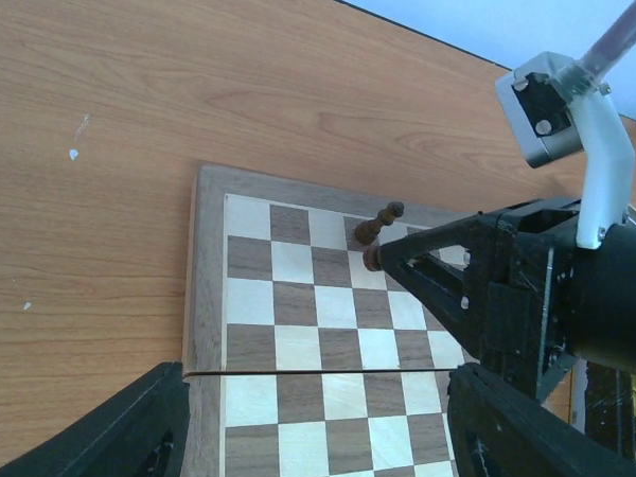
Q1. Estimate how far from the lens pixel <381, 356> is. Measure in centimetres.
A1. 28.8 cm

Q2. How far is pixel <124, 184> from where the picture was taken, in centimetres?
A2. 28.6 cm

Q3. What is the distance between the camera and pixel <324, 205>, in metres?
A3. 0.324 m

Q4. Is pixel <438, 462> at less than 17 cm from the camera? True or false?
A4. False

